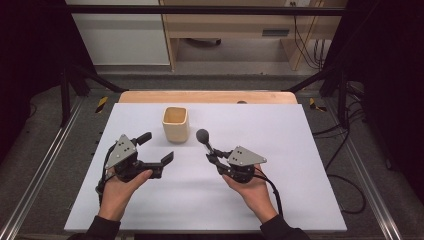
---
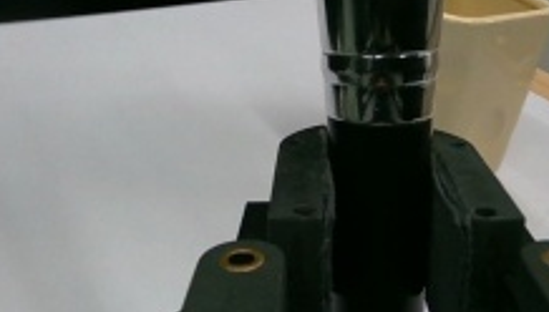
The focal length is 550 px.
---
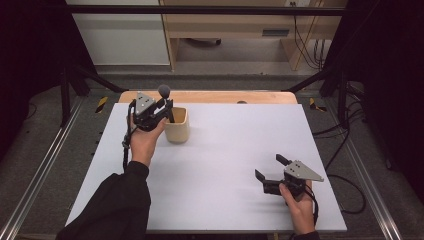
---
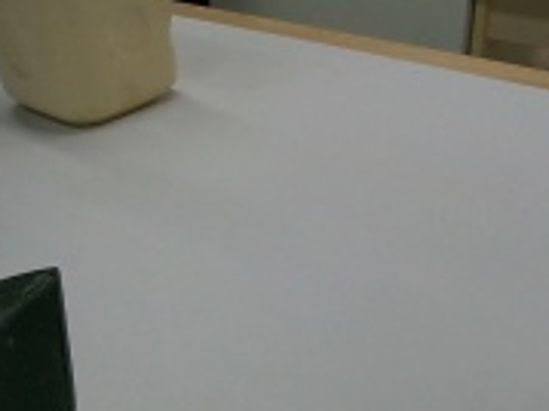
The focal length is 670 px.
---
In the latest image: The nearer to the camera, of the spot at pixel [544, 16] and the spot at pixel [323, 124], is the spot at pixel [323, 124].
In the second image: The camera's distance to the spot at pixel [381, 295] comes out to 8.7 cm.
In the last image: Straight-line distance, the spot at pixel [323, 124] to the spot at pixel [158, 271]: 15.2 cm.
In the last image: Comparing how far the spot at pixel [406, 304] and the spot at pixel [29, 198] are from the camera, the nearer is the spot at pixel [406, 304].
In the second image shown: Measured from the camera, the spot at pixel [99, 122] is 34.4 cm away.
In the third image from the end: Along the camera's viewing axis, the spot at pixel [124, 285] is 24.1 cm out.
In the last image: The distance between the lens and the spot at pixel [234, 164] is 32.9 cm.
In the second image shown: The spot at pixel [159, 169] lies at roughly 30.9 cm from the camera.
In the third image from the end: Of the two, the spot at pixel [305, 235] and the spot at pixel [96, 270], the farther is the spot at pixel [96, 270].
